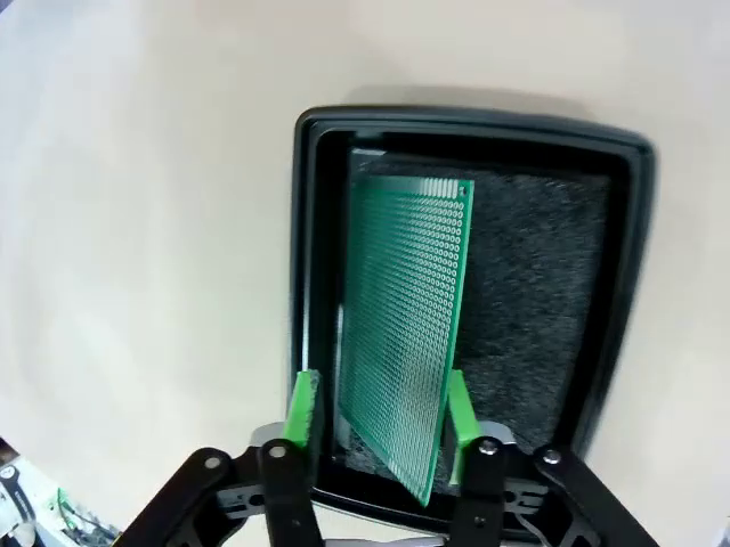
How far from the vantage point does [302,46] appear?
172 millimetres

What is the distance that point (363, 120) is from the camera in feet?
0.466

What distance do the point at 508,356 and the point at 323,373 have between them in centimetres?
8.3

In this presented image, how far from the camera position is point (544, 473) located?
0.089 metres

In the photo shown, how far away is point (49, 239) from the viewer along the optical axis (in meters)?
0.267

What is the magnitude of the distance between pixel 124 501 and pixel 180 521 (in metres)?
0.353

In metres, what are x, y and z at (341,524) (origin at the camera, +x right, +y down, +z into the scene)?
(-0.016, 0.155, 0.230)

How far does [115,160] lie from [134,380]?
0.512ft

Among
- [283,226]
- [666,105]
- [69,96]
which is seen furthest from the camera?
[69,96]

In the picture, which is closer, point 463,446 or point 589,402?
point 463,446

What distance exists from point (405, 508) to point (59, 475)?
18.15 inches

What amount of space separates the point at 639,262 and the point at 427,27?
130 millimetres

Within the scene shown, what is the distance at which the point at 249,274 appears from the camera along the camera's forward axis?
0.208 m

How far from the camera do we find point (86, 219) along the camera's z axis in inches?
9.64

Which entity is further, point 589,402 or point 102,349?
point 102,349

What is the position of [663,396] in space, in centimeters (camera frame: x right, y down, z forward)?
(14.3, 5.5, 15.5)

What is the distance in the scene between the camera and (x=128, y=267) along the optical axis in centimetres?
23.8

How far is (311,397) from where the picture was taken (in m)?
0.126

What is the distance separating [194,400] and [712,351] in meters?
0.297

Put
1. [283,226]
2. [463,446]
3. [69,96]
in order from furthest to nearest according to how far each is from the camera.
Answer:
[69,96] → [283,226] → [463,446]

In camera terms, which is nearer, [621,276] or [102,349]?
[621,276]

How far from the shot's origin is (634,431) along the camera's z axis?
6.43 inches

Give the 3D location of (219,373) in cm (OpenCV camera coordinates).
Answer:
(-8.8, 5.4, 23.0)
